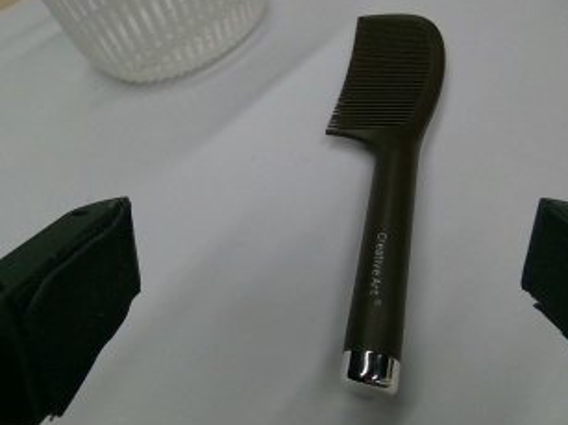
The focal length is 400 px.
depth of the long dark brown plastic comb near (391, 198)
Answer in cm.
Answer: Approx. 15.8 centimetres.
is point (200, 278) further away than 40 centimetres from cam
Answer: No.
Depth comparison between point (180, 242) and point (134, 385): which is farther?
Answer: Point (180, 242).
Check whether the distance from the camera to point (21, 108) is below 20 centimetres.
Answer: No.
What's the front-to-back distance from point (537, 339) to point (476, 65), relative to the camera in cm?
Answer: Approx. 7.7 centimetres.
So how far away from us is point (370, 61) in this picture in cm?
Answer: Approx. 22.0 centimetres.
